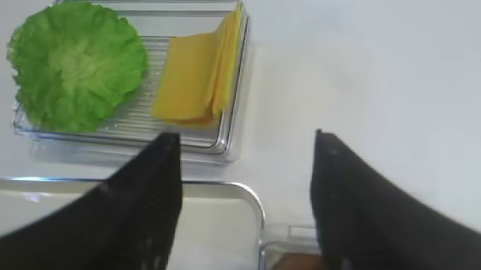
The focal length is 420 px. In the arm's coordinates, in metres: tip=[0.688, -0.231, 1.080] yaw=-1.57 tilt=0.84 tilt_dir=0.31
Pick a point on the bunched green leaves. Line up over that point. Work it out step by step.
Bunched green leaves: at (78, 64)
Going straight down, the gripper lands at: (340, 226)
Error right in the image ≈ -0.225 m
Error up in the image ≈ 0.144 m
Image right, in the arm's axes = (cos(yaw), sin(yaw)) = (cos(-1.57), sin(-1.57)) = (0.001, -1.000)
Image up, in the arm's axes = (-sin(yaw), cos(yaw)) = (1.000, 0.001)
Move = error right * image right + error up * image up = -0.225 * (0.001, -1.000) + 0.144 * (1.000, 0.001) = (0.144, 0.225) m
Target = tip + move = (0.688, -0.231) + (0.144, 0.225) = (0.832, -0.006) m
Length of the move = sqrt(0.144^2 + 0.225^2) = 0.267 m
Already lined up (within 0.02 m)? 0.267 >= 0.02, so no
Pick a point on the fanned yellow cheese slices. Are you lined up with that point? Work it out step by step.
Fanned yellow cheese slices: at (198, 69)
Going straight down, the gripper lands at: (340, 226)
Error right in the image ≈ -0.110 m
Error up in the image ≈ 0.132 m
Image right, in the arm's axes = (cos(yaw), sin(yaw)) = (cos(-1.57), sin(-1.57)) = (0.001, -1.000)
Image up, in the arm's axes = (-sin(yaw), cos(yaw)) = (1.000, 0.001)
Move = error right * image right + error up * image up = -0.110 * (0.001, -1.000) + 0.132 * (1.000, 0.001) = (0.132, 0.110) m
Target = tip + move = (0.688, -0.231) + (0.132, 0.110) = (0.820, -0.121) m
Length of the move = sqrt(0.132^2 + 0.110^2) = 0.172 m
Lined up (within 0.02 m)? 0.172 >= 0.02, so no
